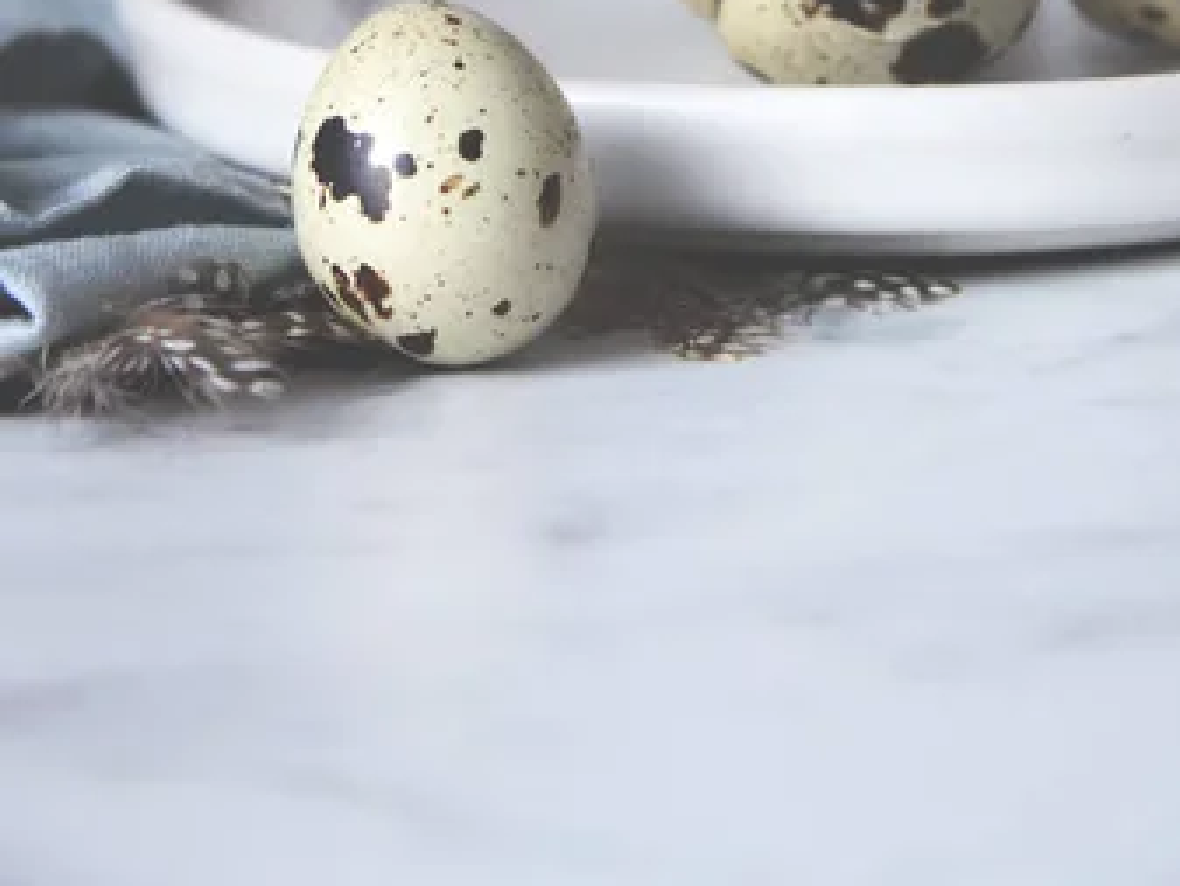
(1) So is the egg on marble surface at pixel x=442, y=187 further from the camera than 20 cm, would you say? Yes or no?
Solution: Yes.
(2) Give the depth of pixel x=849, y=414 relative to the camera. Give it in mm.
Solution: 470 mm.
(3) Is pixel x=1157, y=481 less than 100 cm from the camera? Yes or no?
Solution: Yes.
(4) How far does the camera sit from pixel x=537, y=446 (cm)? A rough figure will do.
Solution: 46 cm.
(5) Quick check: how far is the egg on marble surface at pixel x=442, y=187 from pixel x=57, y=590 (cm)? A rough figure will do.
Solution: 5 cm.
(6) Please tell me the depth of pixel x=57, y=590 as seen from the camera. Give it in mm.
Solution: 435 mm.
